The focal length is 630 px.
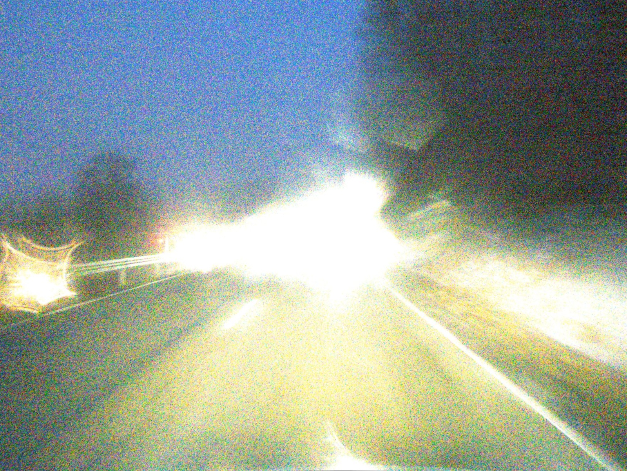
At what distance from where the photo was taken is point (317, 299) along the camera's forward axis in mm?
15089

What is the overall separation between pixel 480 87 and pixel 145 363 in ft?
52.5

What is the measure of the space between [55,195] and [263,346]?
37111 millimetres

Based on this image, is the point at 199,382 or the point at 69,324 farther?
the point at 69,324

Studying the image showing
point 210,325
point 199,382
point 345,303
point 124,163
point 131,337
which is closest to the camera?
point 199,382

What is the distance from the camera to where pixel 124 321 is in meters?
11.1

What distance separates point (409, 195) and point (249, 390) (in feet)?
133

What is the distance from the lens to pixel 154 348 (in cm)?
862

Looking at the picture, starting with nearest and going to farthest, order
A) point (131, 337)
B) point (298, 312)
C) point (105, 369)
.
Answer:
1. point (105, 369)
2. point (131, 337)
3. point (298, 312)

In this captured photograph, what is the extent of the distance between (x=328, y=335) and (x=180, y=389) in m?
3.72

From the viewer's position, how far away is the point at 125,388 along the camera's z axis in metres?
6.43

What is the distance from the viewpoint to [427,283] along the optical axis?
1771cm

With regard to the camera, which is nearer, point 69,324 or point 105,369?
point 105,369

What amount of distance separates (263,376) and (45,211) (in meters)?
39.5

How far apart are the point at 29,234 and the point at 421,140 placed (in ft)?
87.1

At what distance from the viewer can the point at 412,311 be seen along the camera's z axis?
12.6 meters

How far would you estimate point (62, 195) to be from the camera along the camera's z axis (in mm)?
42297

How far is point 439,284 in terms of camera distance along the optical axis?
17.8 m

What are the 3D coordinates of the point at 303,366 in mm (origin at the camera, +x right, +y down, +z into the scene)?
(-114, 1458, 7449)

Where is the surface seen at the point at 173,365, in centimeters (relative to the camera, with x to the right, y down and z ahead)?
(-165, 145, 752)

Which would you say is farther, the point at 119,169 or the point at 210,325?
the point at 119,169

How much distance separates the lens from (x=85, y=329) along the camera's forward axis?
10.2 metres

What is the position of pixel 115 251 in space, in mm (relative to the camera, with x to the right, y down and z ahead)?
(-20532, 1600, 66544)
